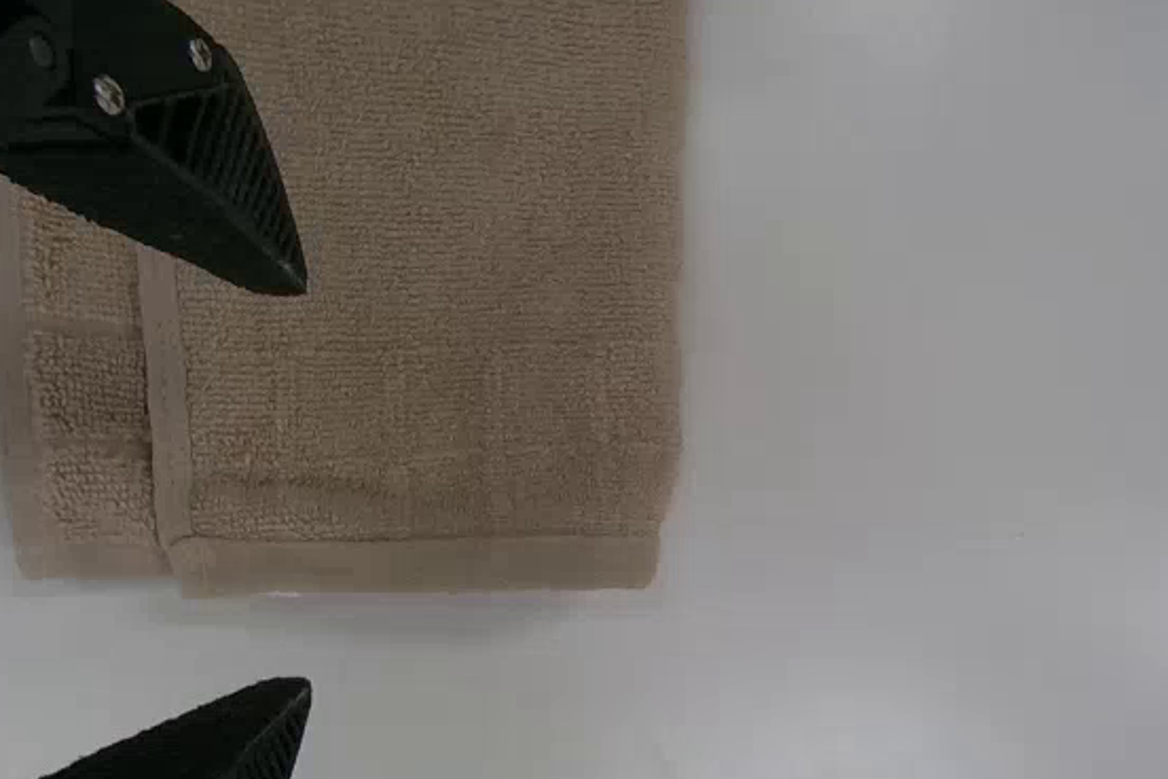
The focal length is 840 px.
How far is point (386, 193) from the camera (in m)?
0.24
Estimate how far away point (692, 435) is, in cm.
29.6
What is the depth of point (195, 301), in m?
0.23
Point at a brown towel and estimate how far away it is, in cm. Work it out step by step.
Pixel: (445, 420)
Edges: (20, 286), (673, 286)
Apparent size = 673 - 20 = 653 px
Real size: about 18.4 cm
Distance from the camera = focal length * real size / apparent size = 840 * 18.4 / 653 = 23.7 cm
